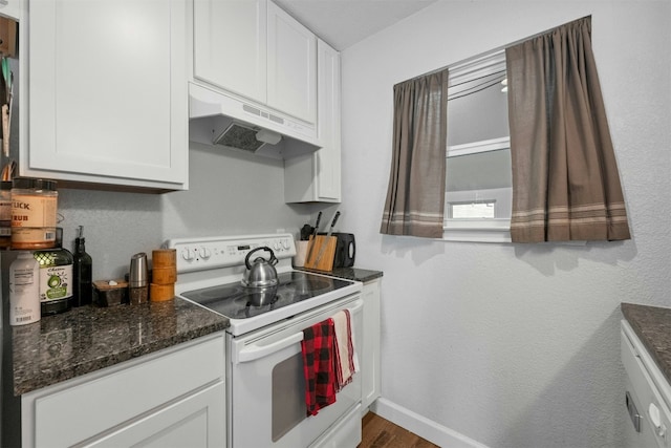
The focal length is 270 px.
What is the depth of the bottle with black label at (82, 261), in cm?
109.9
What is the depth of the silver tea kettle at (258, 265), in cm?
141.3
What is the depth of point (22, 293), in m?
0.870
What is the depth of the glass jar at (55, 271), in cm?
99.1
